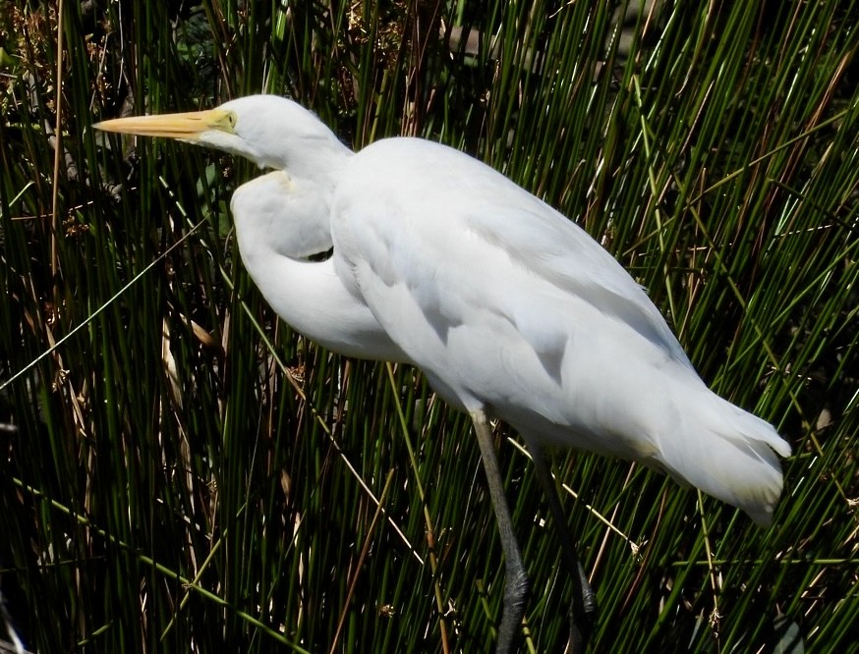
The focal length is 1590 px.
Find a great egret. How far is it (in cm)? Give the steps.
Location: (474, 306)
Endpoints: (110, 120), (769, 513)
Size in the image = sqrt((769 - 110)^2 + (513 - 120)^2) = 767 px
True size: about 66.0 cm
Distance from the camera = focal length * true size / size in the image = 1590 * 66.0 / 767 = 136.8 cm
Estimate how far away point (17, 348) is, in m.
1.396
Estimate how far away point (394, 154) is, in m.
1.391
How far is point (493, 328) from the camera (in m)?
1.361
